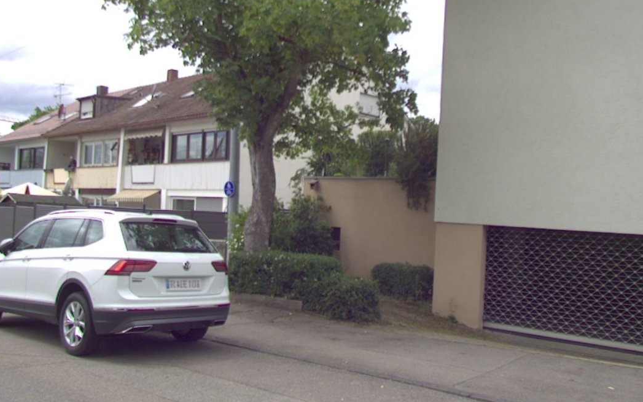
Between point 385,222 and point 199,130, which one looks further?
point 199,130

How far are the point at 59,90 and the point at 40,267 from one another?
46711mm

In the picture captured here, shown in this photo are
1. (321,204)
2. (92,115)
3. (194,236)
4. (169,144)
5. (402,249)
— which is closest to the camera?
(194,236)

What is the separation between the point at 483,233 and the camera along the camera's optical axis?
1285 centimetres

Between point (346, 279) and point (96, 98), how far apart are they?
92.6 ft

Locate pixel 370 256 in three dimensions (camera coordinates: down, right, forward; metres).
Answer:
(1.36, 1.23, 15.66)

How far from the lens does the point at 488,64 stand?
12824 millimetres

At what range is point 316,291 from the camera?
10.1m

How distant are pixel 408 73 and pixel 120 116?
21.0m

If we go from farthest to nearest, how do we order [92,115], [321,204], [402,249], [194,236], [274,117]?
1. [92,115]
2. [321,204]
3. [402,249]
4. [274,117]
5. [194,236]

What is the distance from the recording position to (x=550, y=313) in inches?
581

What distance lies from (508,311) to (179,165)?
15.6 m

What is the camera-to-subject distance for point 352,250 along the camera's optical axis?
52.3 ft

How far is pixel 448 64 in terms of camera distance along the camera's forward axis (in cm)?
1329

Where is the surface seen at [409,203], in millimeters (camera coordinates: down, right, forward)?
(69, 2139, 15107)

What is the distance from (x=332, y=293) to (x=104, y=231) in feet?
14.1

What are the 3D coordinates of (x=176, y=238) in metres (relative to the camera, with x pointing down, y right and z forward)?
(0.47, -1.89, 7.86)

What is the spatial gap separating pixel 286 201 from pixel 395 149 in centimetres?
1043

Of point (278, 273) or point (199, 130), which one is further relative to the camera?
point (199, 130)

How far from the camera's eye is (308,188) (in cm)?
1671

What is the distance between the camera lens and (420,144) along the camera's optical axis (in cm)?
1486

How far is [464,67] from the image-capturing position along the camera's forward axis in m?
13.1

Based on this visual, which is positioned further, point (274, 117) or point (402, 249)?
point (402, 249)
